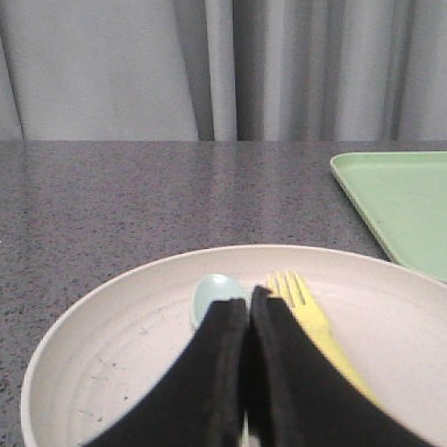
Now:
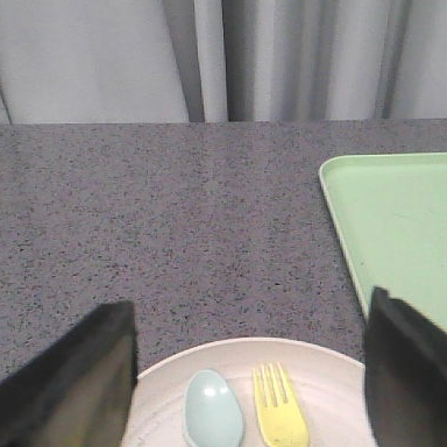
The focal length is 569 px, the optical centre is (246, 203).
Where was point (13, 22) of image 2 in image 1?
[36, 38]
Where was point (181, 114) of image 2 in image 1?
[191, 133]
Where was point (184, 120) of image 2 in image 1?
[195, 138]
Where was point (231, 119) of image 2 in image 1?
[240, 138]
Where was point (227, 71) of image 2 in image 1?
[237, 93]
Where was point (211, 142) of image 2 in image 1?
[221, 152]
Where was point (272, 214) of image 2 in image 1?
[284, 192]
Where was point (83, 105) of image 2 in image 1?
[96, 122]
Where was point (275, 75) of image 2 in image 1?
[283, 94]
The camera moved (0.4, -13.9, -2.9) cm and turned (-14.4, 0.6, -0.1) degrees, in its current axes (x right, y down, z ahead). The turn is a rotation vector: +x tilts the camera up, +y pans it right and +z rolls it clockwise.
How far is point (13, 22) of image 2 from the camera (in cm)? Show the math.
Match in image 1: (36, 38)
Lens distortion: small
Without the rotation = (36, 38) rotated by (14.4, -0.6, 0.1) degrees = (5, -135)
Parallax in y = -135 - 22 = -157 px
Pixels from centre = -135 - 203 = -338 px
Depth = (focal length × move down - pixels from centre × move ahead) / parallax = (569 × (-13.9) - (-338) × (-2.9)) / (-157) = (-7909.1 - 980.2) / (-157) = -8889.3 / (-157) = 56.6 cm
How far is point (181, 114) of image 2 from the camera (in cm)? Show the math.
Match in image 1: (191, 133)
Lens distortion: small
Without the rotation = (191, 133) rotated by (14.4, -0.6, 0.1) degrees = (181, -20)
Parallax in y = -20 - 114 = -134 px
Pixels from centre = -20 - 203 = -223 px
Depth = (focal length × move down - pixels from centre × move ahead) / parallax = (569 × (-13.9) - (-223) × (-2.9)) / (-134) = (-7909.1 - 646.7) / (-134) = -8555.8 / (-134) = 63.8 cm
